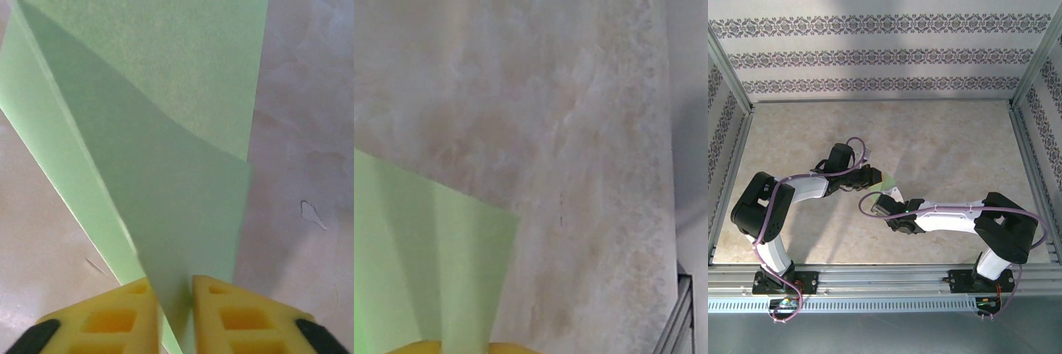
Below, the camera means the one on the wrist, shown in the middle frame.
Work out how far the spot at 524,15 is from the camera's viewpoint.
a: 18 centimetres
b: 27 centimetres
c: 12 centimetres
b
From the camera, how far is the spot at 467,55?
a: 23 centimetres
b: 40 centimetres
a
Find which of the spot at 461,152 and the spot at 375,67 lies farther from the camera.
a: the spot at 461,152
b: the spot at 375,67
a
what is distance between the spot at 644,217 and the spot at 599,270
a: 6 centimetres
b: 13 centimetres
b
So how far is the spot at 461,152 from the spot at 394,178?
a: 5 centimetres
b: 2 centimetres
a
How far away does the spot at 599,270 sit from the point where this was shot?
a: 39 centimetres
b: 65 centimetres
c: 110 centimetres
a
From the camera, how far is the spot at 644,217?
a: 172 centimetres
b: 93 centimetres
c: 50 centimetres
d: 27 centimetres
c
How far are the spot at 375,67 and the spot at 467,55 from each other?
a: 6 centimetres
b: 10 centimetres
a
